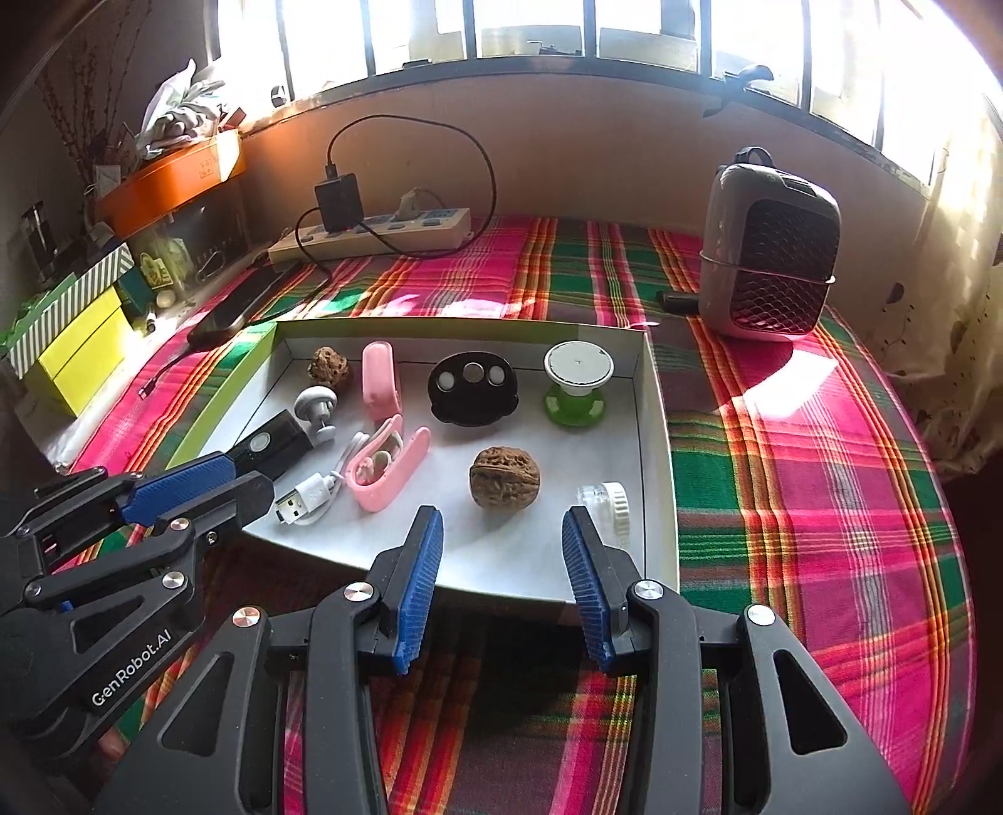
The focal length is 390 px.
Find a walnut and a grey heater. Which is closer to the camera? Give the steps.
Walnut: pixel (504, 486), depth ≈ 15.5 cm
Grey heater: pixel (771, 250), depth ≈ 19.0 cm
Compare the depths: 15.5 < 19.0
Answer: walnut
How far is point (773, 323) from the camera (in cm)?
22.6
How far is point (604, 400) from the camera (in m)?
0.205
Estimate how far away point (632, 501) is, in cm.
16.8
